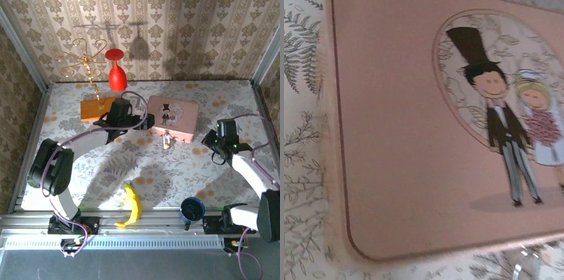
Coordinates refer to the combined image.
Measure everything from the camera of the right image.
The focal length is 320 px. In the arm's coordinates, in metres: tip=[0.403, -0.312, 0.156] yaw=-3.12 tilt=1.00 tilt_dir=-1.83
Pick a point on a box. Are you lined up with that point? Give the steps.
Box: pixel (424, 126)
Spot straight below the gripper: (379, 266)
Gap right in the picture ≈ 0.021 m
Gap up in the picture ≈ 0.070 m
Picture right, in the arm's axes = (cos(yaw), sin(yaw)) = (cos(-3.12), sin(-3.12)) = (-1.000, -0.022)
Picture up, in the arm's axes = (-sin(yaw), cos(yaw)) = (0.022, -1.000)
Move = gap right * picture right + gap up * picture up = 0.021 * (-1.000, -0.022) + 0.070 * (0.022, -1.000) = (-0.019, -0.070) m
Target = tip + move = (0.403, -0.312) + (-0.019, -0.070) = (0.384, -0.382) m
Distance to move = sqrt((-0.019)^2 + (-0.070)^2) = 0.073 m
Lined up (within 0.02 m)? 0.073 >= 0.02, so no
